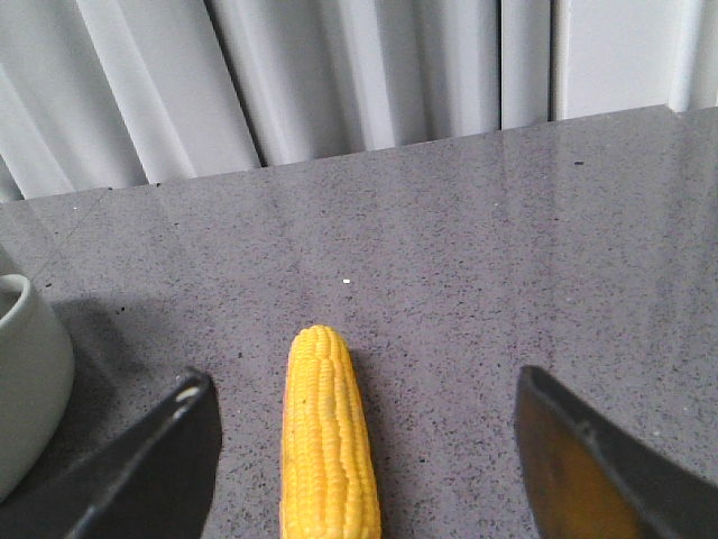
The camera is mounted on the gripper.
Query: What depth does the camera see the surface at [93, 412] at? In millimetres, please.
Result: 404
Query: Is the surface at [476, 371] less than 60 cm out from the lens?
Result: yes
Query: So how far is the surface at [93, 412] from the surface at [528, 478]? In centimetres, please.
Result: 38.5
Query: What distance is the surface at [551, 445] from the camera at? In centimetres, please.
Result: 9.0
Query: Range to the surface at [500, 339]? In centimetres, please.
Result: 38.8
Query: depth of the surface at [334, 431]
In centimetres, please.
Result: 29.3
